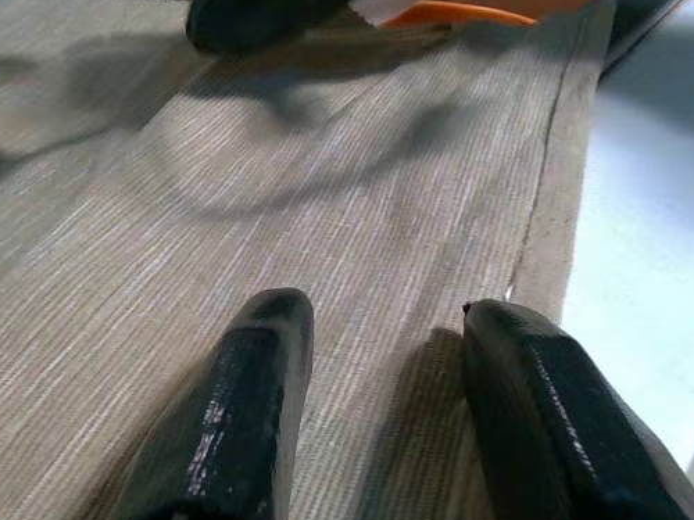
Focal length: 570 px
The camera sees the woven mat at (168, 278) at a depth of thirteen centimetres.
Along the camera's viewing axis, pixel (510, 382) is seven centimetres out.
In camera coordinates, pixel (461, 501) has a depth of nine centimetres.
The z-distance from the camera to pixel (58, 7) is twenty-nine centimetres.
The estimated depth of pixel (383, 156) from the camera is sixteen centimetres.
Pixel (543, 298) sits twelve centimetres from the camera.
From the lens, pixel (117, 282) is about thirteen centimetres away.
